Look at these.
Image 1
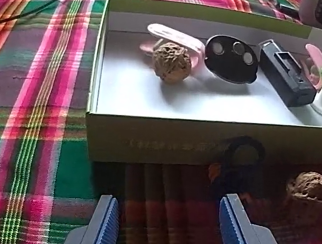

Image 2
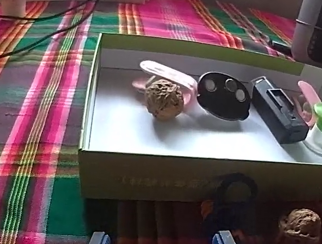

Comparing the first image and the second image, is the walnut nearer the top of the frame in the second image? no
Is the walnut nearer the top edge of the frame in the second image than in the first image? no
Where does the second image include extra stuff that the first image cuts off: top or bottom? top
